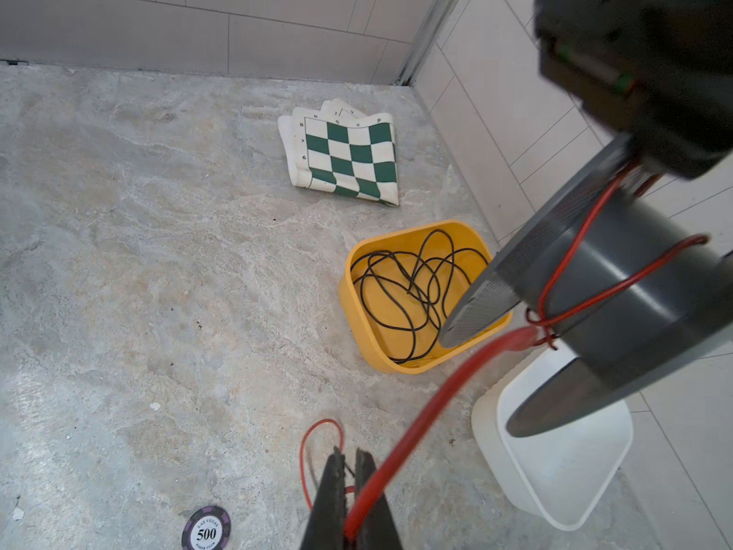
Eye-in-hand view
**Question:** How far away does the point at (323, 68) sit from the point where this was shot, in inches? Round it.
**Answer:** 25 inches, roughly.

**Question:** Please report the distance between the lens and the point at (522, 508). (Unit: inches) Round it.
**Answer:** I'd estimate 15 inches.

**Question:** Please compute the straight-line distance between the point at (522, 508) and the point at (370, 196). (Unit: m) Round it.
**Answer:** About 0.44 metres apart.

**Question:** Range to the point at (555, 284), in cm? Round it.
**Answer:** Depth: 18 centimetres.

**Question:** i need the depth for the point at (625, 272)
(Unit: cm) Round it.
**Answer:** Roughly 16 centimetres from the viewpoint.

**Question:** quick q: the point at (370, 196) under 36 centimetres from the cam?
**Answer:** No

